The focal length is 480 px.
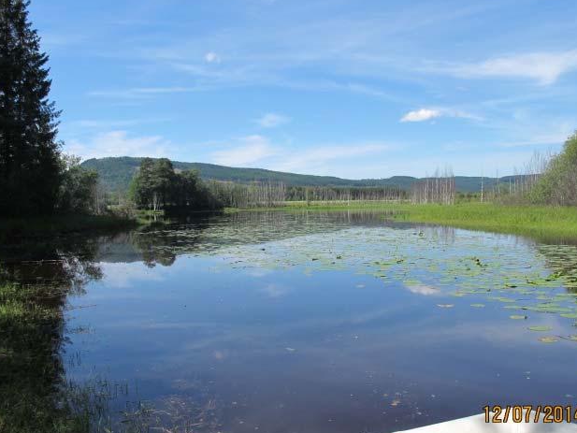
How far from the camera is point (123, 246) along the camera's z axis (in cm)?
2111

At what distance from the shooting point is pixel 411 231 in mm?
25710

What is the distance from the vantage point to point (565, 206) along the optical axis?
31.5 m

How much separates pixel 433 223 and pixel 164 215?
3929 centimetres

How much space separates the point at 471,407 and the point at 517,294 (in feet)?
18.0

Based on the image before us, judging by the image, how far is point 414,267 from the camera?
12485mm

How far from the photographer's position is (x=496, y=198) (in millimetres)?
53051

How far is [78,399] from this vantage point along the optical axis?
442cm

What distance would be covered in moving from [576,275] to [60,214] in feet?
92.3

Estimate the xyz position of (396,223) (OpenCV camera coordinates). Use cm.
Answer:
(781, 49, 3506)

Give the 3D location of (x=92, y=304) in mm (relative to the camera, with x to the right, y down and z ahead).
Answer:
(-3773, 1692, 9210)

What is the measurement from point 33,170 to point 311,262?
1797cm

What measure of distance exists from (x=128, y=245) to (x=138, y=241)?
1.88m

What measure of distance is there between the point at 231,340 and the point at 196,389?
1.79 metres

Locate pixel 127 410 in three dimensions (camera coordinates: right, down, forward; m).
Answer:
(-1.46, 1.75, 4.31)

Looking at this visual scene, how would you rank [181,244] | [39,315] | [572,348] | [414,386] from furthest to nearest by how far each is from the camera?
[181,244]
[39,315]
[572,348]
[414,386]

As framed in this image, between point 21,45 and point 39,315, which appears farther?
point 21,45

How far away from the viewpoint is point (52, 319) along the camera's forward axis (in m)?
7.83

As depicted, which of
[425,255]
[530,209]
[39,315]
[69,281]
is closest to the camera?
[39,315]

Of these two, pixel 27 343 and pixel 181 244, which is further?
pixel 181 244

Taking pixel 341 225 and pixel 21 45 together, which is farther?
pixel 341 225

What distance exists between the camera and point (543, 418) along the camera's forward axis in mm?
2858

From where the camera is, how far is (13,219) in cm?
2304
